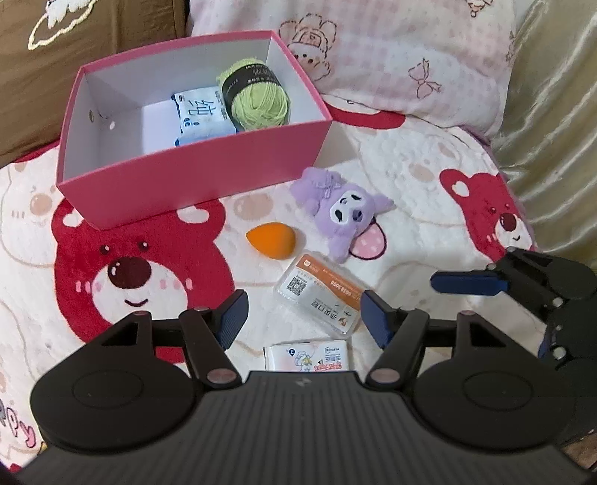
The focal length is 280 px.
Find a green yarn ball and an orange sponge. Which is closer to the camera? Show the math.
Green yarn ball: pixel (258, 97), depth ≈ 32.2 cm
Orange sponge: pixel (271, 239), depth ≈ 28.9 cm
Depths: 28.9 < 32.2
Closer to the camera: orange sponge
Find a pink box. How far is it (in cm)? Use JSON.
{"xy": [194, 179], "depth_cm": 27.0}
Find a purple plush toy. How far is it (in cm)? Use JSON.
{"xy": [343, 220], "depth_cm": 31.1}
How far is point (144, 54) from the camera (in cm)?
27.3
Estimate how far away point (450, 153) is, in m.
0.443
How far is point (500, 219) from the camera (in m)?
0.394
